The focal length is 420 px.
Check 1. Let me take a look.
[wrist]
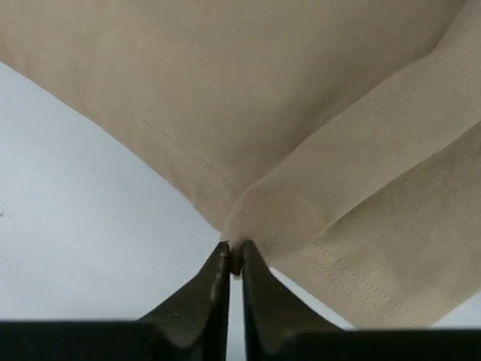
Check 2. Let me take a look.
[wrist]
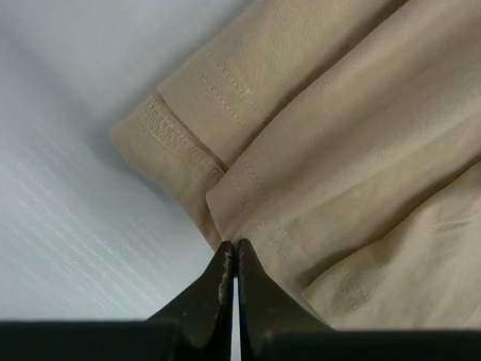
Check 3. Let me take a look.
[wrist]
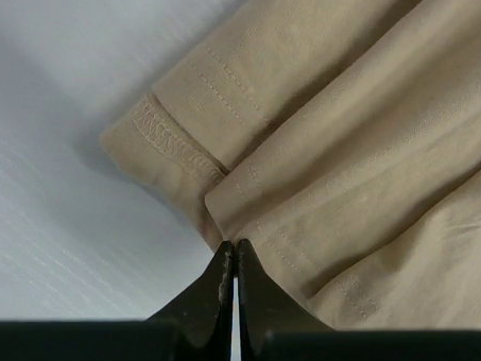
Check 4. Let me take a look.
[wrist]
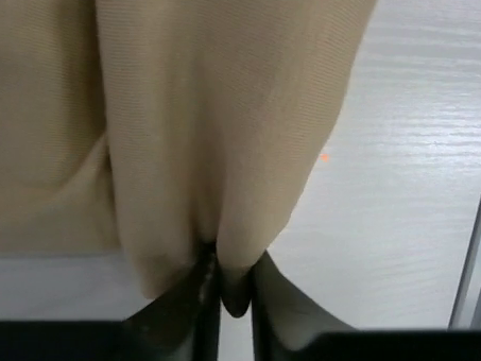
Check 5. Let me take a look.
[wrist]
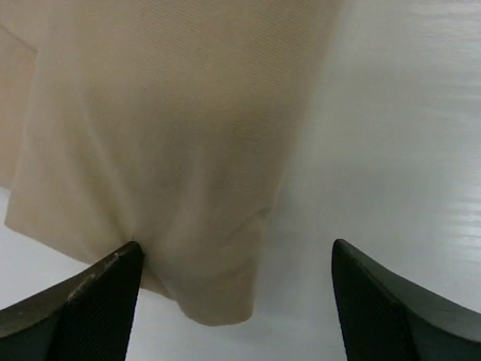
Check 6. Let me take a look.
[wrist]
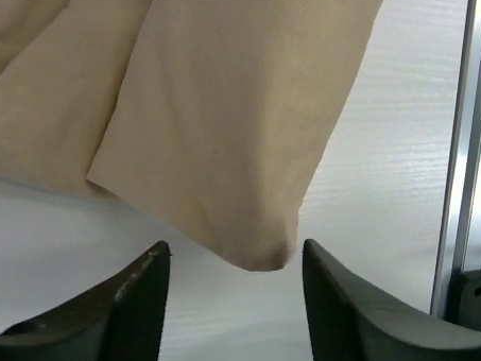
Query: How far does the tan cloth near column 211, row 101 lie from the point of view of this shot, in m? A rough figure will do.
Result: I'd say 0.15m.
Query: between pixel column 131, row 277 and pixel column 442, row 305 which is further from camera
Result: That would be pixel column 442, row 305.
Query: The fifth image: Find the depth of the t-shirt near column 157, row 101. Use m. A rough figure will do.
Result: The camera is 0.13m from the t-shirt near column 157, row 101.
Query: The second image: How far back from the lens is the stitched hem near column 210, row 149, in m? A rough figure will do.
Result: 0.17m or so.
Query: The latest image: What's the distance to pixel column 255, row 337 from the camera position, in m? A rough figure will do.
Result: Pixel column 255, row 337 sits about 0.25m away.
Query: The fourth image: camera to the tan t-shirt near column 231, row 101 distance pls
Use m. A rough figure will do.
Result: 0.11m from the camera.
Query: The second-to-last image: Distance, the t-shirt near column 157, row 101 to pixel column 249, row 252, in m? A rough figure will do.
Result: Close to 0.06m.
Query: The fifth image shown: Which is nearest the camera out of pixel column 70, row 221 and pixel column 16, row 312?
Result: Pixel column 16, row 312, I think.
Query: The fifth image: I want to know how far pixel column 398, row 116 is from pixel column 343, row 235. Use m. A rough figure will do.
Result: Straight line: 0.05m.
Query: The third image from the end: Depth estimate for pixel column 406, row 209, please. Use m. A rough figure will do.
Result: About 0.18m.
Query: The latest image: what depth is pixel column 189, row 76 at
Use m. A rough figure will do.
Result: It's about 0.15m away.
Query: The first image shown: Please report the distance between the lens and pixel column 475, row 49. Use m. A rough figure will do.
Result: The camera is 0.12m from pixel column 475, row 49.
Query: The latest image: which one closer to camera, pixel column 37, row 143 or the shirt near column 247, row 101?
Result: The shirt near column 247, row 101 is closer to the camera.
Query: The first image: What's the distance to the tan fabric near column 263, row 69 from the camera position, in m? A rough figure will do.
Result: Looks like 0.16m.
